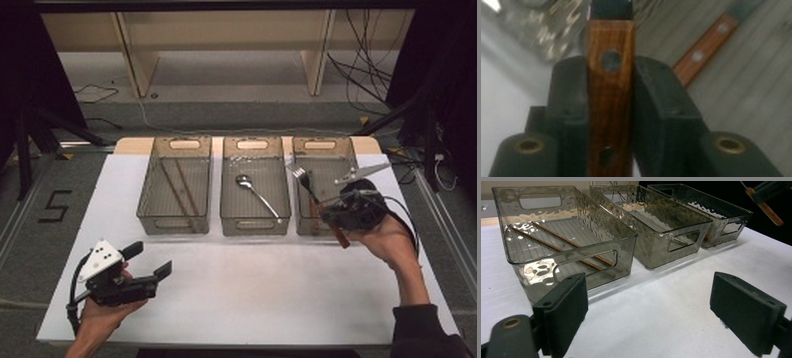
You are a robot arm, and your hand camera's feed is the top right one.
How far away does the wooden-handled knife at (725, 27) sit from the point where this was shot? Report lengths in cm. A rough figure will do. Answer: 26 cm, roughly.
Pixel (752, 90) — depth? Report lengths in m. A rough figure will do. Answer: About 0.25 m from the camera.
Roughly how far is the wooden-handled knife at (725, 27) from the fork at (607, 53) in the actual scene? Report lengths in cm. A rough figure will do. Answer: About 19 cm.
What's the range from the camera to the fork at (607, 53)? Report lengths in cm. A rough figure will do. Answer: Close to 8 cm.
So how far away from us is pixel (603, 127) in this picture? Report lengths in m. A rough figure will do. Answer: Depth: 0.09 m.
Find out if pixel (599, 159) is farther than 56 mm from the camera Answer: Yep.
